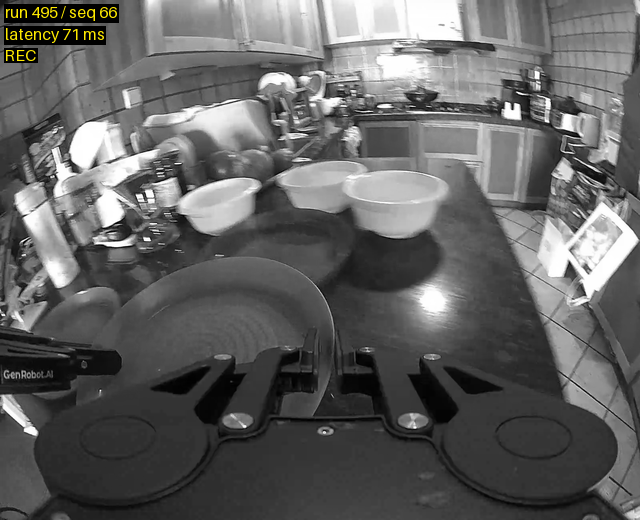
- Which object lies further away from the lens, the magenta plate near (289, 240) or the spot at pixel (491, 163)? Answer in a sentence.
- The spot at pixel (491, 163) is more distant.
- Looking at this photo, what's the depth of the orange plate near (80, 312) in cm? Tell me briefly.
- Approximately 31.4 centimeters.
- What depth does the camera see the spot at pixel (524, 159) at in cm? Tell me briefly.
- 210.8 centimeters.
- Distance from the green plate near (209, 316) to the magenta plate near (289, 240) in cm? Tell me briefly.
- ~21.5 centimeters
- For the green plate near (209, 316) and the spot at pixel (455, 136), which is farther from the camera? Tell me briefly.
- the spot at pixel (455, 136)
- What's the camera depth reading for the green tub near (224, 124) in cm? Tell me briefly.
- Looks like 67.4 centimeters.
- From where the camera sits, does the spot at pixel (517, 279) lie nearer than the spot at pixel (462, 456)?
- nope
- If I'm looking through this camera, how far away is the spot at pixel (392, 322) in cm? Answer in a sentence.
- The spot at pixel (392, 322) sits about 25.5 centimeters away.
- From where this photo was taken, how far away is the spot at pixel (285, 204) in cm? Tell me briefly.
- 49.9 centimeters from the camera.
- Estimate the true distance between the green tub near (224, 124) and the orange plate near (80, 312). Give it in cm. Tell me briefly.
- Straight line: 56.4 centimeters.
